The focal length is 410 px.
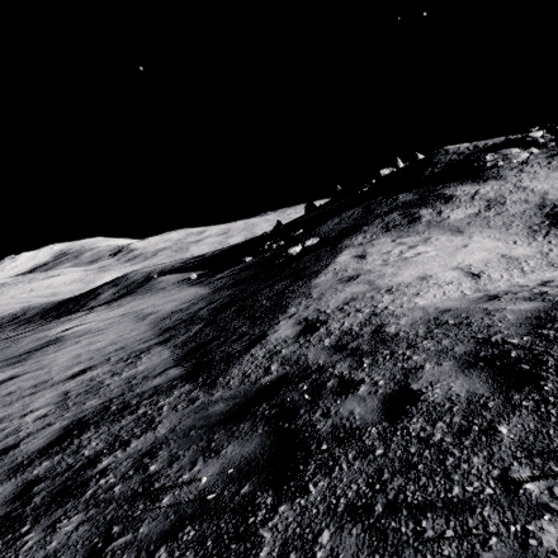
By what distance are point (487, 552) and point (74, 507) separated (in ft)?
11.7

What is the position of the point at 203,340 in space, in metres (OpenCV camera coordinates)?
(-1.72, 1.44, 9.43)

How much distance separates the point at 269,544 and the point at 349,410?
165cm

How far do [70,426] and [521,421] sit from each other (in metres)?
6.16

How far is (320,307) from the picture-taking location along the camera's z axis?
27.5 feet

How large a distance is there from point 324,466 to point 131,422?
11.5 feet

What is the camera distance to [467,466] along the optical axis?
8.25 feet

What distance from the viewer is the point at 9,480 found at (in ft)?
16.2

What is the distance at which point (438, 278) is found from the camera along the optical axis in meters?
8.62

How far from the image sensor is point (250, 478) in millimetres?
3239

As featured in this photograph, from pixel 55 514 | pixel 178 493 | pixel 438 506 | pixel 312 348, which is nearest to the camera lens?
pixel 438 506

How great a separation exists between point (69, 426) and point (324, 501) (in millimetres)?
5121

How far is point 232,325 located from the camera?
9729 millimetres

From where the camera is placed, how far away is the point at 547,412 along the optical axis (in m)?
2.78

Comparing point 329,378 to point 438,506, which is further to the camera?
point 329,378

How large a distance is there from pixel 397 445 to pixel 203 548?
1524mm

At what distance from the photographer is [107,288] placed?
75.8 meters

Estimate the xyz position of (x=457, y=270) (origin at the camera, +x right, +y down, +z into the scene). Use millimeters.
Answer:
(4104, -168, 9098)

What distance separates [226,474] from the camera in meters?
3.43

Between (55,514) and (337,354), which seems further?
(337,354)

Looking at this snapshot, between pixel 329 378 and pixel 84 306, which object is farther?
pixel 84 306

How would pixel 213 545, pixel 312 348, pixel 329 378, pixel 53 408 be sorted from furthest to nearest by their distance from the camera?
pixel 53 408, pixel 312 348, pixel 329 378, pixel 213 545

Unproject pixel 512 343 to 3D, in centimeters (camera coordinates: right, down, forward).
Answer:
(250, 69, 416)
